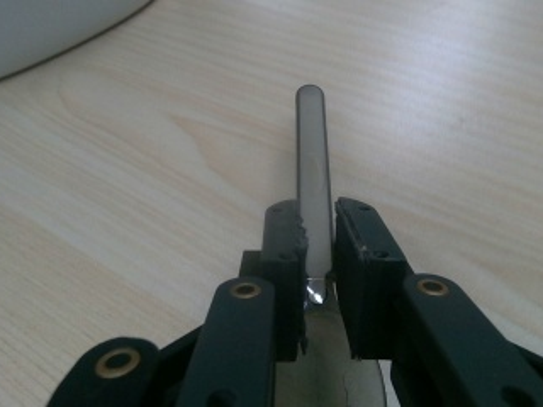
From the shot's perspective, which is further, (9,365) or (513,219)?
(513,219)

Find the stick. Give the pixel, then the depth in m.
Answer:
(311,153), 0.119 m

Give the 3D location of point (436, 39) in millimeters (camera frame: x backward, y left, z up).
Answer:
(-196, -90, 89)

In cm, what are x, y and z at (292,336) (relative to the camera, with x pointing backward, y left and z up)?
(-7.8, -0.5, -2.8)

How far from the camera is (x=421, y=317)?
0.201 feet

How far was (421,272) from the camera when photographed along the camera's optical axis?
0.123m

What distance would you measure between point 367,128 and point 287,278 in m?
0.104

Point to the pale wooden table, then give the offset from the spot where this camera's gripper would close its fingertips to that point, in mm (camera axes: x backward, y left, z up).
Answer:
(503, 128), offset (-47, -90, 40)

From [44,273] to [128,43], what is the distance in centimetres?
13.1

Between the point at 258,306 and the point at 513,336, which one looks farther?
the point at 513,336

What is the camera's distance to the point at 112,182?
148 millimetres

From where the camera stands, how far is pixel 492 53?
18.9cm

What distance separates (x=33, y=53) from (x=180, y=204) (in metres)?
0.117

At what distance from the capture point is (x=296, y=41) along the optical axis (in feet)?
0.645

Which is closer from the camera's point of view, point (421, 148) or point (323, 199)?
point (323, 199)

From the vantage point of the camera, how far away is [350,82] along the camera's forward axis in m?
0.177

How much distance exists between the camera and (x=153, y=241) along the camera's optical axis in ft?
0.436

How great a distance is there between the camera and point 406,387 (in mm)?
69

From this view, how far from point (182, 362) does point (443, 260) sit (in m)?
0.098
